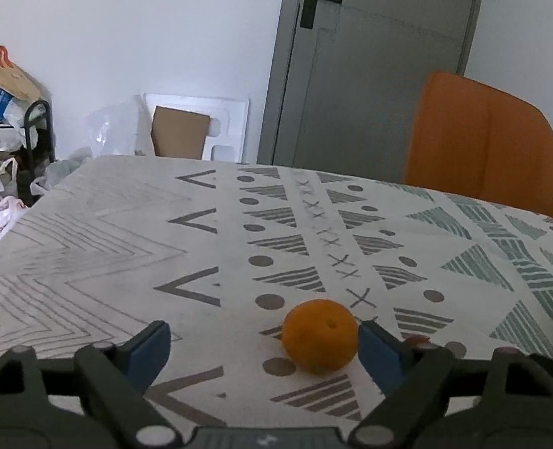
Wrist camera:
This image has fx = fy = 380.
The z-distance from the camera to the point at (103,42) is 1.3 meters.
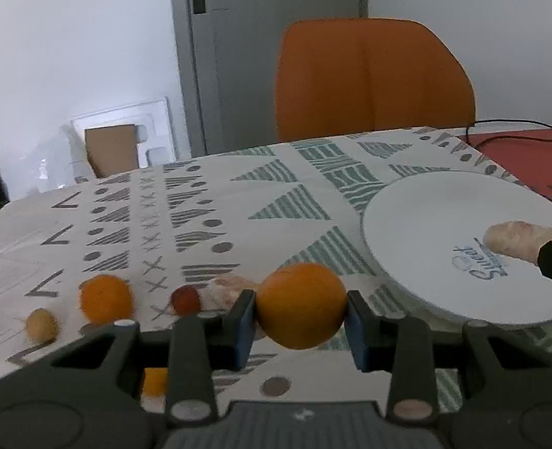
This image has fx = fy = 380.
The z-distance from the camera to the point at (330,241) is 0.3 meters.
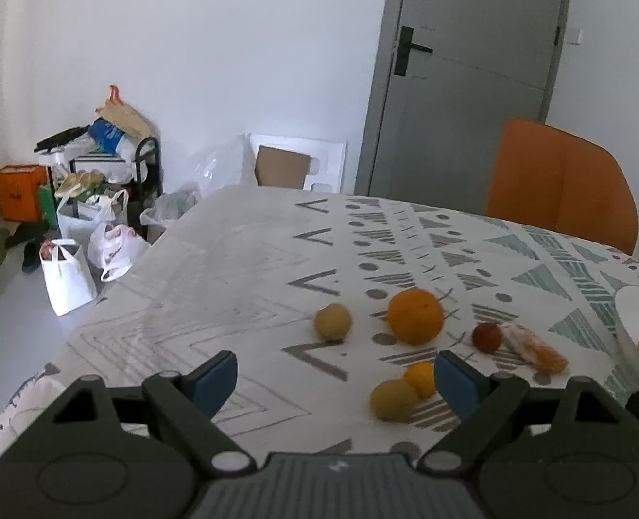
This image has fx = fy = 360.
The z-distance from the camera to the point at (132,149) is 1.4 meters.
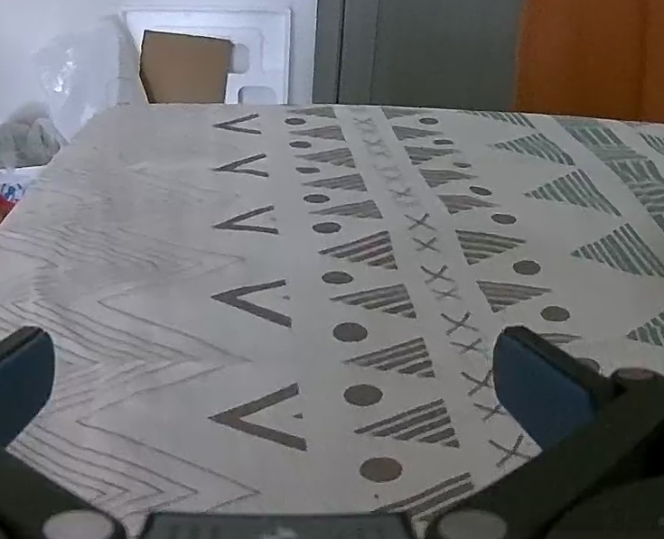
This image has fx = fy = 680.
The z-distance from the camera to the point at (375,347) is 0.4 meters.
